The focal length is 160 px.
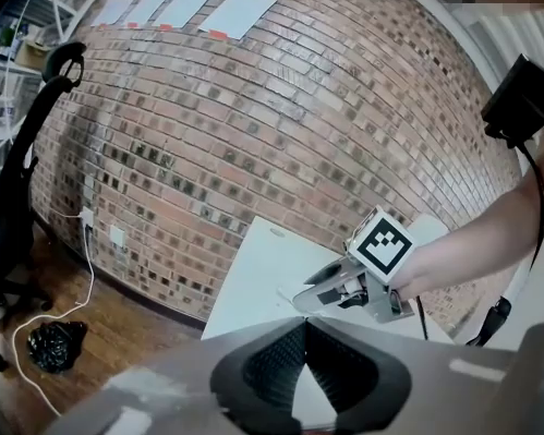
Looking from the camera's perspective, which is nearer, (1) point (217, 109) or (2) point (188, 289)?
(1) point (217, 109)

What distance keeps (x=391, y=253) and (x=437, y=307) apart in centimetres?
150.5

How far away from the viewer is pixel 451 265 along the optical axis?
0.417 feet

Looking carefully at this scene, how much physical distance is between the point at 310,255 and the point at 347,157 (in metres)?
0.418

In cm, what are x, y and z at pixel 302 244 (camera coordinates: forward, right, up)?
(57.8, 10.9, -9.8)

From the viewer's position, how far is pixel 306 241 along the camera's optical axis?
64.6cm

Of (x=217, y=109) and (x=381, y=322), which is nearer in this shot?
(x=381, y=322)

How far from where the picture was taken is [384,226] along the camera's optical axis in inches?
6.47

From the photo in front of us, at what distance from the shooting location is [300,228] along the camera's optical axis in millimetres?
677

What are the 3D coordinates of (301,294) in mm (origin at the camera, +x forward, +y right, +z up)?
(229, 42, -117)

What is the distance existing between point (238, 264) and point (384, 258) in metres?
0.243

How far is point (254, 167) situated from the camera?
0.623 m

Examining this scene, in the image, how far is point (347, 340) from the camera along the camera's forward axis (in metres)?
0.063

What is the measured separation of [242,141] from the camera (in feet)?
1.972

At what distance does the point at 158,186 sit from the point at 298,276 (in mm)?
664

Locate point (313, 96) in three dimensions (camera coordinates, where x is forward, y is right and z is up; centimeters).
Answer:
(55.0, 14.1, 46.8)

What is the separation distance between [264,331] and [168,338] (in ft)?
3.751

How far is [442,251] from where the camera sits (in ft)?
0.455

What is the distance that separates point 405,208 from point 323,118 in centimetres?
56.2

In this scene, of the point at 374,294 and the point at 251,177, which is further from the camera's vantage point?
the point at 251,177

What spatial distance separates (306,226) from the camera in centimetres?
67.4
